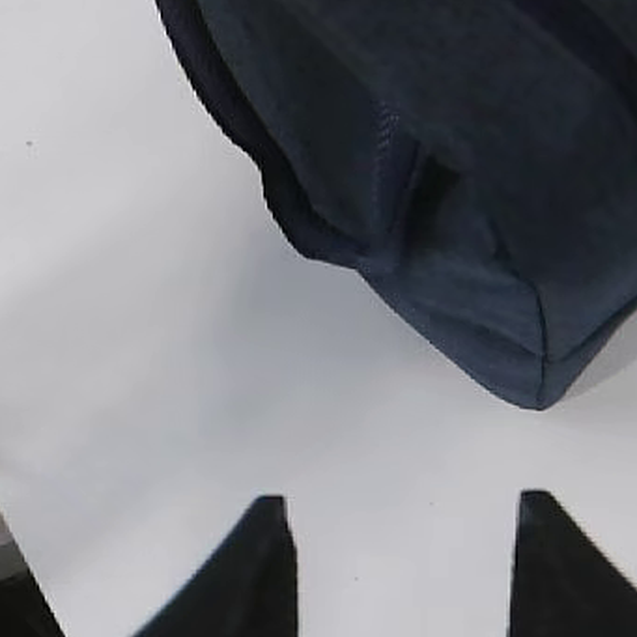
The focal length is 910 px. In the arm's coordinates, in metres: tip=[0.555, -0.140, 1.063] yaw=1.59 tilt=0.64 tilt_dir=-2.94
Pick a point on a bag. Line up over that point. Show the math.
Bag: pixel (514, 135)
Where the gripper would land: (468, 550)
Gap right in the image ≈ 0.021 m
Gap up in the image ≈ 0.107 m
Image right, in the arm's axes = (cos(yaw), sin(yaw)) = (cos(1.59), sin(1.59)) = (-0.019, 1.000)
Image up, in the arm's axes = (-sin(yaw), cos(yaw)) = (-1.000, -0.019)
Move = gap right × image right + gap up × image up = 0.021 × (-0.019, 1.000) + 0.107 × (-1.000, -0.019) = (-0.107, 0.019) m
Target = tip + move = (0.555, -0.140) + (-0.107, 0.019) = (0.448, -0.121) m
Length of the move = √((-0.107)² + 0.019²) = 0.109 m
Already lined up (within 0.02 m)? 0.109 ≥ 0.02, so no
